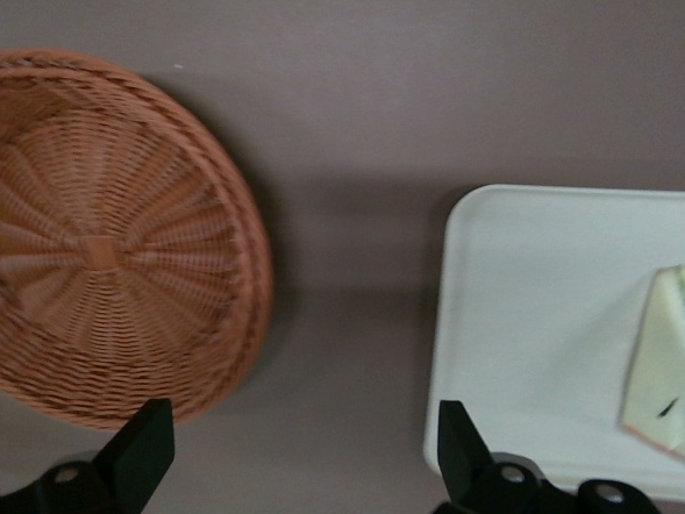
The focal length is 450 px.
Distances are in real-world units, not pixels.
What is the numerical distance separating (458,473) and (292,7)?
1.014 ft

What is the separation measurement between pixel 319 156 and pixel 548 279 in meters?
0.201

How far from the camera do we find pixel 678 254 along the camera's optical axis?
33.2cm

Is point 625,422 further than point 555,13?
Yes

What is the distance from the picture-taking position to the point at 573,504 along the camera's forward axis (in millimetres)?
98

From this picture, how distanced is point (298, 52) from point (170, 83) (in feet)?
0.326

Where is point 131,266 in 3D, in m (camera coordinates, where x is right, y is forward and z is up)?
(-0.176, 0.376, -0.008)

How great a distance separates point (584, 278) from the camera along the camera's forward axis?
346mm

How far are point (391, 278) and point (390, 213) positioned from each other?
0.053 meters

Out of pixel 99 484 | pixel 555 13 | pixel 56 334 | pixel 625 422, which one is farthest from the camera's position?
pixel 56 334

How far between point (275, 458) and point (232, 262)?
206 mm

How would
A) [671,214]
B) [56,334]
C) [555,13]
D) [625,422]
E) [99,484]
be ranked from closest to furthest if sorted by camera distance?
[99,484] → [555,13] → [671,214] → [625,422] → [56,334]

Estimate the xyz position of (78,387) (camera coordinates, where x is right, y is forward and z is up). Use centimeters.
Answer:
(-22.8, 38.7, -11.3)

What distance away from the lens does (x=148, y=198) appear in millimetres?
355

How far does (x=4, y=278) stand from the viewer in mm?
387

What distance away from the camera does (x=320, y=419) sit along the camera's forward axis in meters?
0.411

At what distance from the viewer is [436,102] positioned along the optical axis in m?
0.322

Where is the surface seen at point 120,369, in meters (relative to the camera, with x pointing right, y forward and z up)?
(-0.197, 0.396, -0.099)

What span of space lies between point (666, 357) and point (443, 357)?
0.168 m

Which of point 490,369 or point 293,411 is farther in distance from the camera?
point 293,411

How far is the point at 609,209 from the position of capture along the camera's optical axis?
0.328m

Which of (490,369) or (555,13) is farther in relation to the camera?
(490,369)

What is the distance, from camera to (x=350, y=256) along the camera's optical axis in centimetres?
36.2
